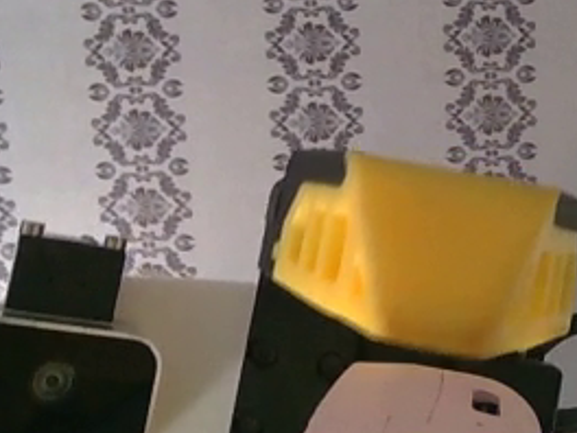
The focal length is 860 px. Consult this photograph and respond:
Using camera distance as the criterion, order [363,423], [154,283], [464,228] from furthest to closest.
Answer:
[154,283], [464,228], [363,423]

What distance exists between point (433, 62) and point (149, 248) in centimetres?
26.5

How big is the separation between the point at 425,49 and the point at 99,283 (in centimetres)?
49.7

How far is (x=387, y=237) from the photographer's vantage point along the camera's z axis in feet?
0.400

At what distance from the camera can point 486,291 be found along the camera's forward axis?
0.117 meters

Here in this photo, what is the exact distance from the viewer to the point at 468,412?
8.9cm

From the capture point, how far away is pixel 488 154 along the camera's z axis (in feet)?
2.168

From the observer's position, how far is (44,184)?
68.9 cm

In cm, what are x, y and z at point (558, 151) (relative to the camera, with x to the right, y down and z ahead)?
(21.2, -5.1, 65.6)

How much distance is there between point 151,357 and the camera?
18.7 centimetres

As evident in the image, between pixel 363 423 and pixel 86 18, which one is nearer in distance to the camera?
pixel 363 423

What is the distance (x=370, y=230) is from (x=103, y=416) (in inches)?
3.44

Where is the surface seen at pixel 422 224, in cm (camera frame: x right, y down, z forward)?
(1.9, 0.1, 12.0)

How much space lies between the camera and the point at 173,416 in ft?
0.656

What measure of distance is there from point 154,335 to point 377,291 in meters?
0.092

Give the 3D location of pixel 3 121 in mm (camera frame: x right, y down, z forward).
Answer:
(-214, -73, 680)

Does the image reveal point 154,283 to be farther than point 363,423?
Yes

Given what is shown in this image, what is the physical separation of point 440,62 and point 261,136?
5.89 inches

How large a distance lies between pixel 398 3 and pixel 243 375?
1.641 ft

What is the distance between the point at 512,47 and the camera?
642 millimetres

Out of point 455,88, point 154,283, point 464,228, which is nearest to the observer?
point 464,228

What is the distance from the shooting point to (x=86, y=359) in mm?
183
